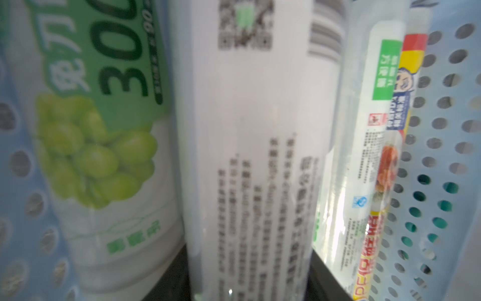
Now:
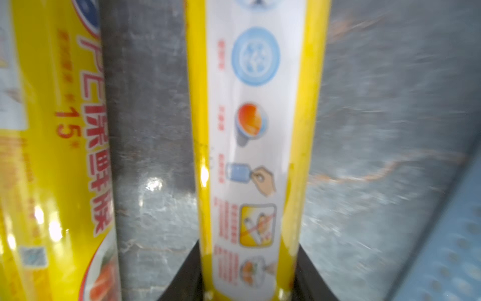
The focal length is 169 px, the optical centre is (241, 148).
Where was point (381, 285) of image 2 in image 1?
out of view
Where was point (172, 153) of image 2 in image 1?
out of view
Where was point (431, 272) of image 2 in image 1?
out of view
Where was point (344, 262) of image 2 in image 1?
out of view
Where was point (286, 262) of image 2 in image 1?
moved
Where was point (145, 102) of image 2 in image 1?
out of view
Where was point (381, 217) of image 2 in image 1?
out of view
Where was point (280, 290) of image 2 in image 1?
moved
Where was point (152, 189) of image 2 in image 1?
out of view
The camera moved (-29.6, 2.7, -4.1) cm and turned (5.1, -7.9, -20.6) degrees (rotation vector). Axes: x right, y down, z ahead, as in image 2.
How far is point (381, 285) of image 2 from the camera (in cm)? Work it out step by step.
In image 1: out of view, so can't triangulate
Estimated depth ≈ 18.4 cm
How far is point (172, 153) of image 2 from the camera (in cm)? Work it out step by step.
In image 1: out of view, so can't triangulate
Estimated depth ≈ 11.6 cm
